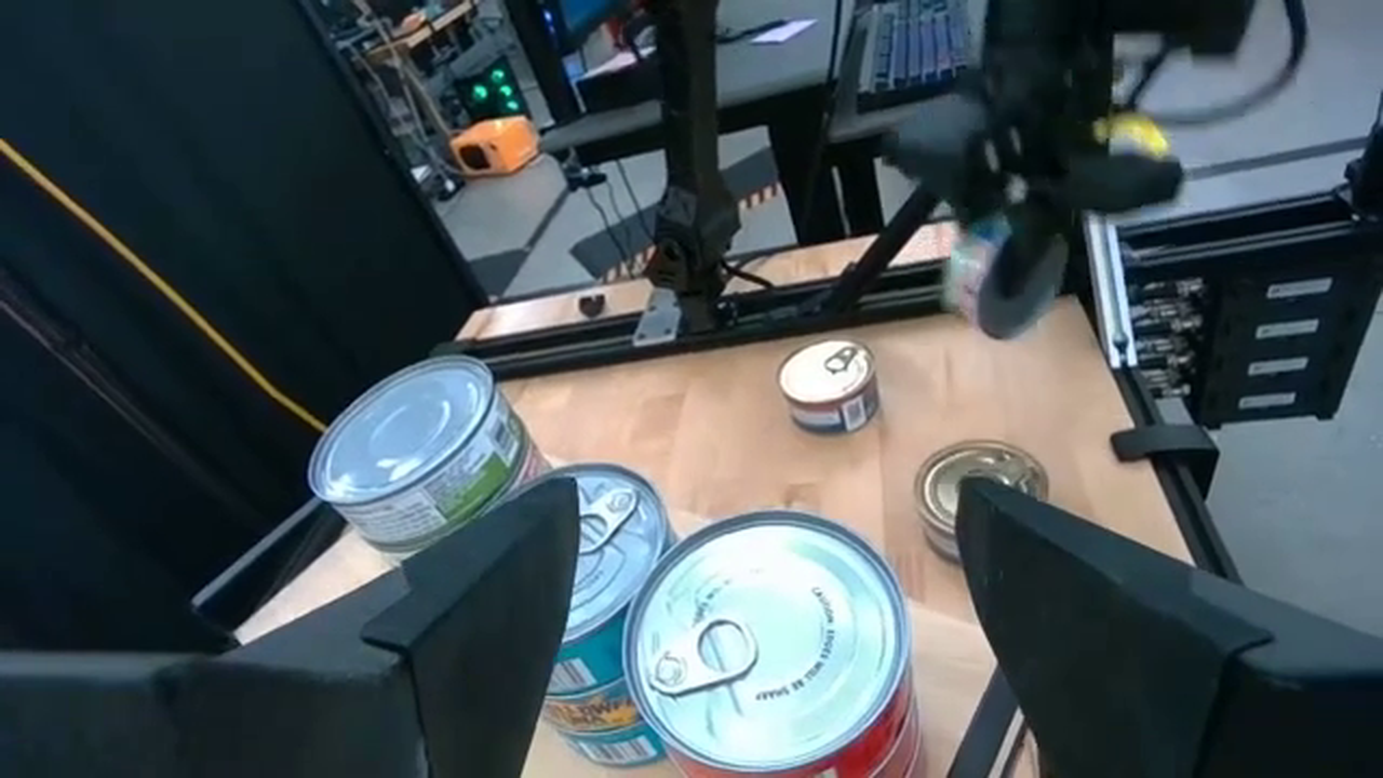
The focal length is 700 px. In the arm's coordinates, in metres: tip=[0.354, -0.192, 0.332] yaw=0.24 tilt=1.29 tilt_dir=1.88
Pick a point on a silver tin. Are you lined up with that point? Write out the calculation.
Silver tin: at (766, 634)
Spot straight below the gripper: below the image
Error right in the image ≈ -0.016 m
Error up in the image ≈ 0.051 m
Image right, in the arm's axes = (cos(yaw), sin(yaw)) = (cos(0.24), sin(0.24)) = (0.971, 0.238)
Image up, in the arm's axes = (-sin(yaw), cos(yaw)) = (-0.238, 0.971)
Move = error right · image right + error up · image up = -0.016 · (0.971, 0.238) + 0.051 · (-0.238, 0.971) = (-0.028, 0.046) m
Goal = tip + move = (0.354, -0.192) + (-0.028, 0.046) = (0.326, -0.146) m
Distance to move = √((-0.028)² + 0.046²) = 0.054 m
Lined up (within 0.02 m)? 0.054 ≥ 0.02, so no
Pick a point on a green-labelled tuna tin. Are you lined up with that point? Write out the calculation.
Green-labelled tuna tin: at (420, 454)
Spot straight below the gripper: below the image
Error right in the image ≈ -0.143 m
Error up in the image ≈ 0.134 m
Image right, in the arm's axes = (cos(yaw), sin(yaw)) = (cos(0.24), sin(0.24)) = (0.971, 0.238)
Image up, in the arm's axes = (-sin(yaw), cos(yaw)) = (-0.238, 0.971)
Move = error right · image right + error up · image up = -0.143 · (0.971, 0.238) + 0.134 · (-0.238, 0.971) = (-0.171, 0.096) m
Goal = tip + move = (0.354, -0.192) + (-0.171, 0.096) = (0.183, -0.096) m
Distance to move = √((-0.171)² + 0.096²) = 0.196 m
Lined up (within 0.02 m)? 0.196 ≥ 0.02, so no
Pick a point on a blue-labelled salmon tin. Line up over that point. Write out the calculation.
Blue-labelled salmon tin: at (627, 530)
Spot straight below the gripper: below the image
Error right in the image ≈ -0.065 m
Error up in the image ≈ 0.105 m
Image right, in the arm's axes = (cos(yaw), sin(yaw)) = (cos(0.24), sin(0.24)) = (0.971, 0.238)
Image up, in the arm's axes = (-sin(yaw), cos(yaw)) = (-0.238, 0.971)
Move = error right · image right + error up · image up = -0.065 · (0.971, 0.238) + 0.105 · (-0.238, 0.971) = (-0.088, 0.086) m
Goal = tip + move = (0.354, -0.192) + (-0.088, 0.086) = (0.266, -0.106) m
Distance to move = √((-0.088)² + 0.086²) = 0.123 m
Lined up before moving (within 0.02 m)? 0.123 ≥ 0.02, so no
